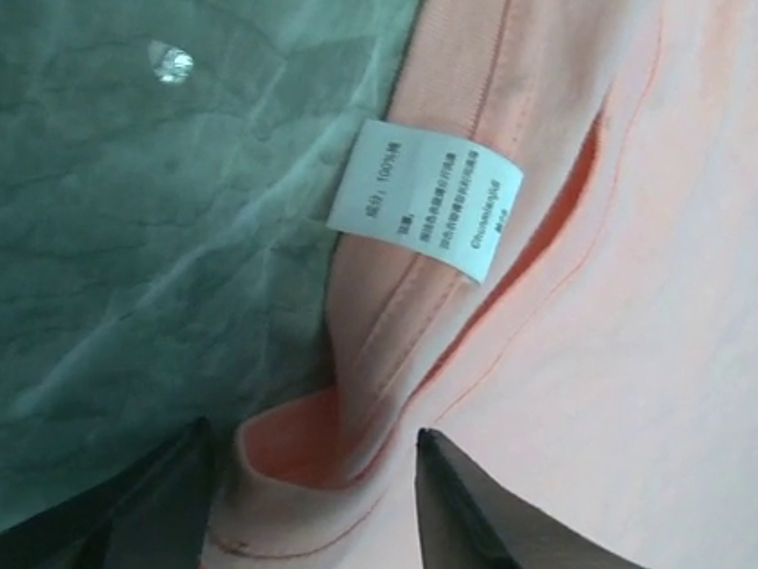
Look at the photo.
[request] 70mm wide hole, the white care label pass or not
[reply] yes
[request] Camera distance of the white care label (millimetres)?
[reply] 135mm
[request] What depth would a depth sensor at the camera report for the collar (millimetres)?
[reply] 154mm
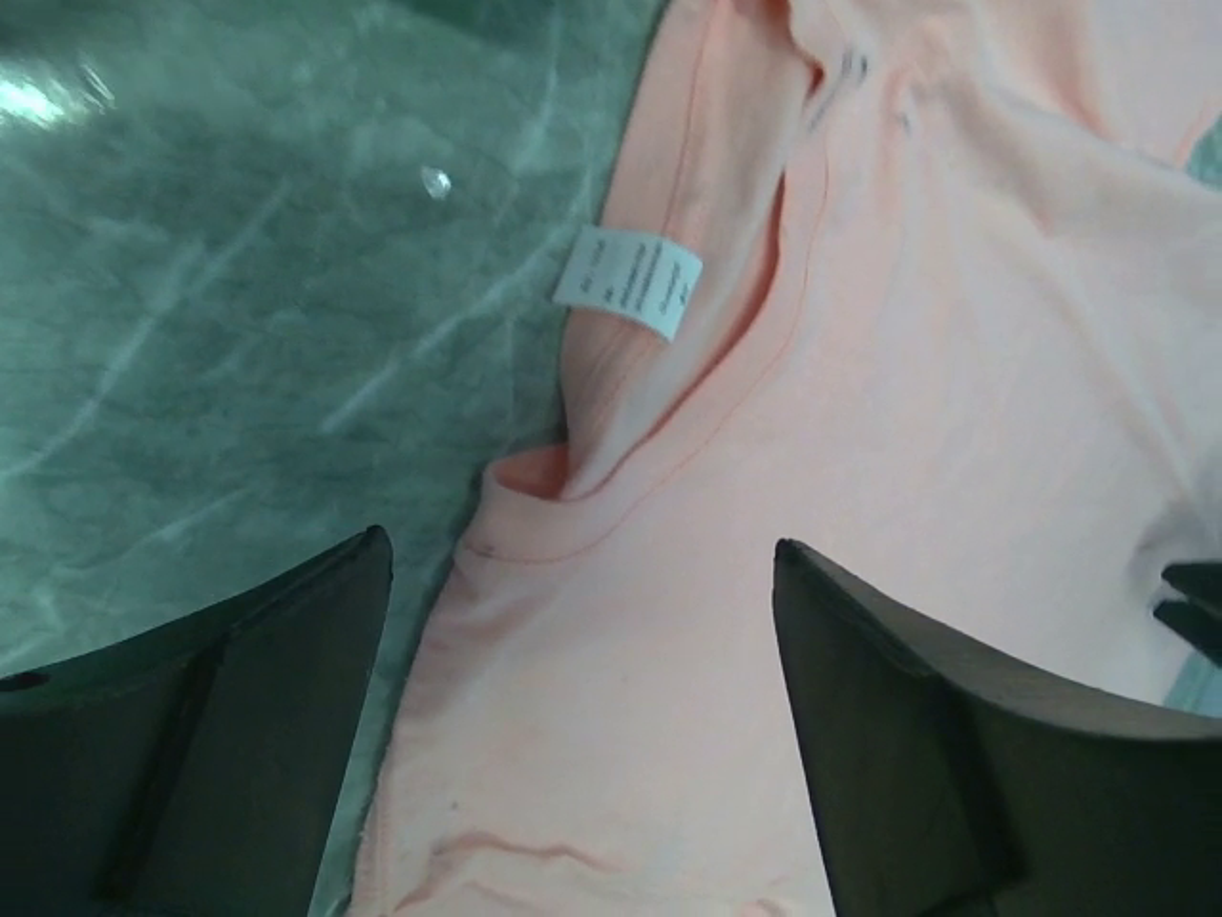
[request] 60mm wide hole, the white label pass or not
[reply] yes
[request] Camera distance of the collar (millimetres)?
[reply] 226mm
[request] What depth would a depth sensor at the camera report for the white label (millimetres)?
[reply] 195mm
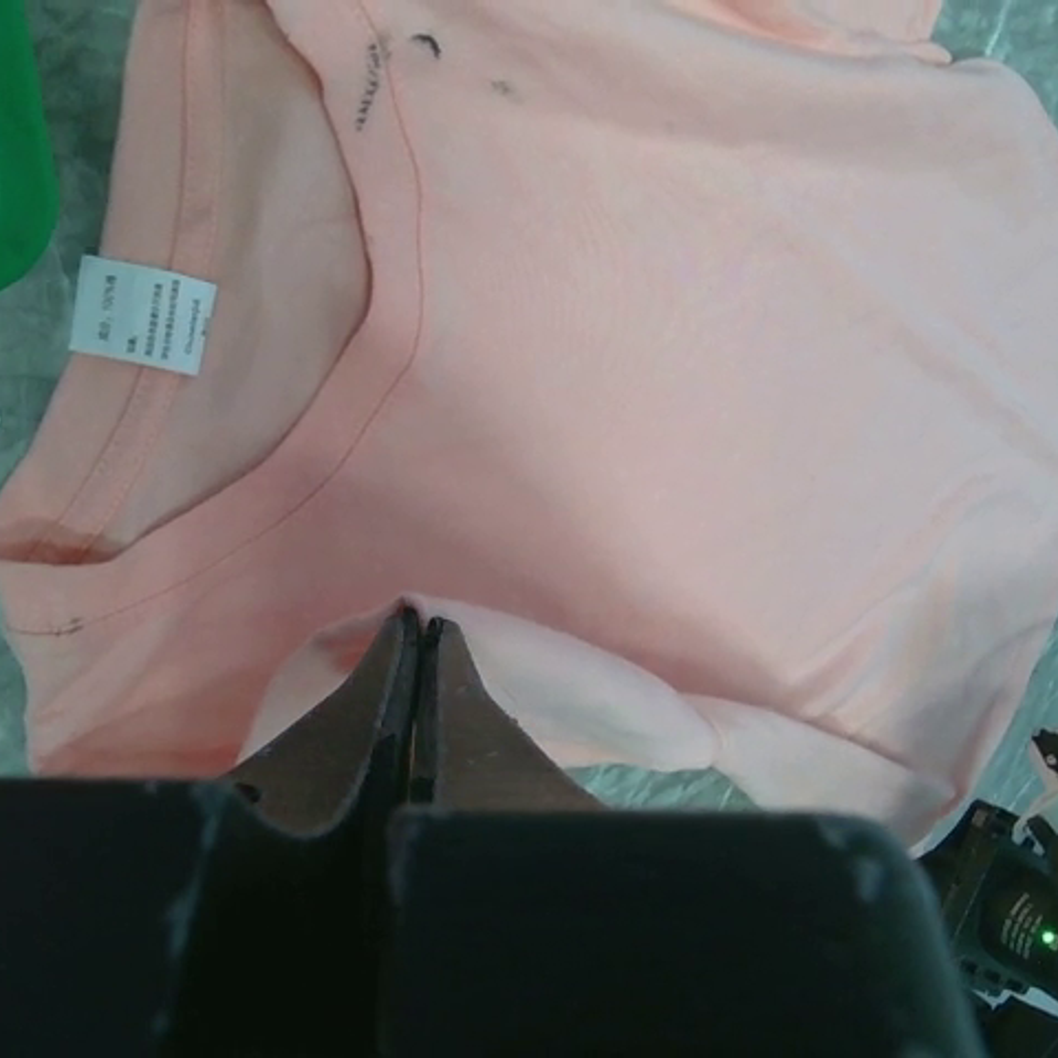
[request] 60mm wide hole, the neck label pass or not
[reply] yes
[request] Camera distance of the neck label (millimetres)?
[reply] 231mm
